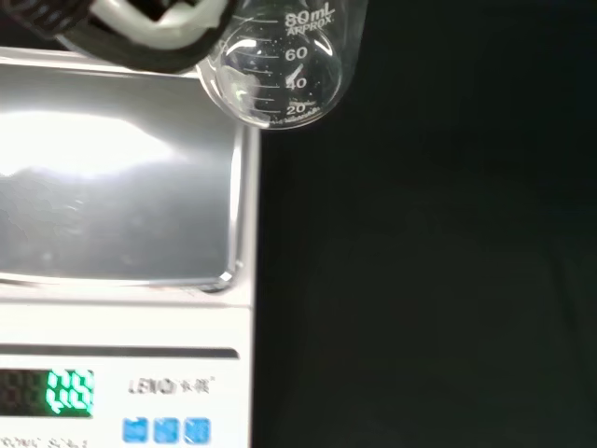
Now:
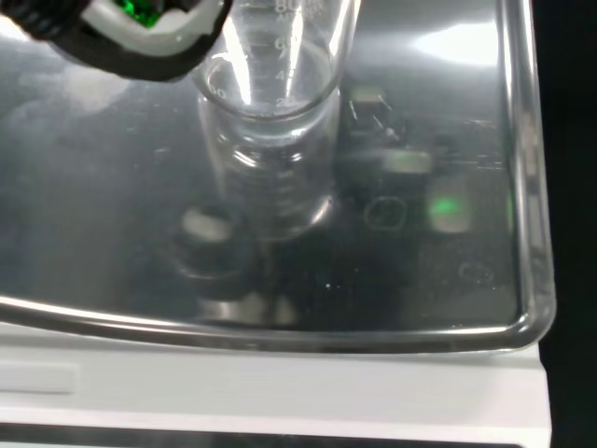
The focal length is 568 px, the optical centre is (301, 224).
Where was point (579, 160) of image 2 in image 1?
[302, 206]
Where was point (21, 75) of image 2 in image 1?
out of view
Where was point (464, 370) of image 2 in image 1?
[206, 308]
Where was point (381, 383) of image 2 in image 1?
[159, 316]
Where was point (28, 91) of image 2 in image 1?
out of view
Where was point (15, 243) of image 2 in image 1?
out of view
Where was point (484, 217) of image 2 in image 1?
[218, 227]
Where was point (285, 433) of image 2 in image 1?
[102, 343]
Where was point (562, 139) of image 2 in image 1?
[293, 195]
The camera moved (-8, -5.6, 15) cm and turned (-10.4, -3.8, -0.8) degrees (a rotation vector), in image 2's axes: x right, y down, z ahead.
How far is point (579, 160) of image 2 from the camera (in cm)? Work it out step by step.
In image 1: (302, 206)
Lens distortion: small
Without the rotation = (302, 206) rotated by (10.4, 3.8, 0.8) degrees = (341, 101)
Disparity in x = 341 − 579 = -238 px
Pixels from centre = 341 − 301 = 40 px
Depth = (focal length × move right − pixels from centre × move ahead) / disparity = (568 × (-8) − 40 × 15) / (-238) = (-4544 − 600) / (-238) = -5144 / (-238) = 21.6 cm
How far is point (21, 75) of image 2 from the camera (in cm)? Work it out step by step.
In image 1: out of view, so can't triangulate
Estimated depth ≈ 18.3 cm
